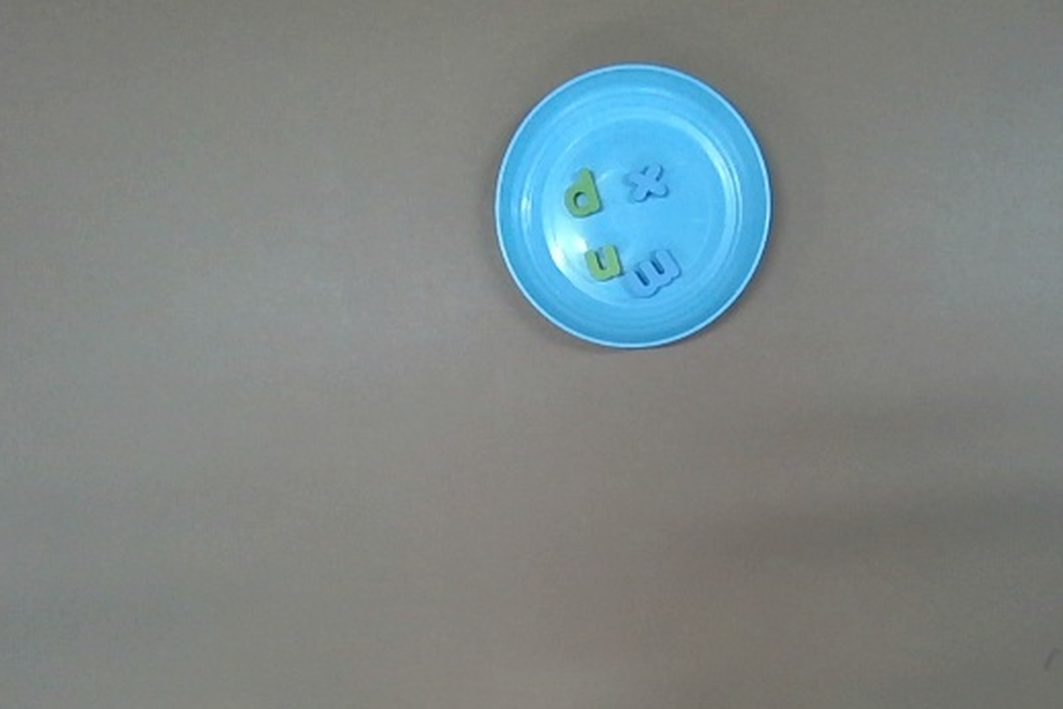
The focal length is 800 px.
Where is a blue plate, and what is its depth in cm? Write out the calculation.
Position in the image: (634, 182)
Opposite edges: (633, 66), (633, 346)
Apparent size = 346 − 66 = 280 px
Physical size ≈ 19.8 cm
Depth = focal length × physical size ÷ apparent size = 800 × 19.8 ÷ 280 = 56.6 cm
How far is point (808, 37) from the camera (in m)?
0.57
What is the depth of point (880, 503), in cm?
62.7
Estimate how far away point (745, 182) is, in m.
0.58
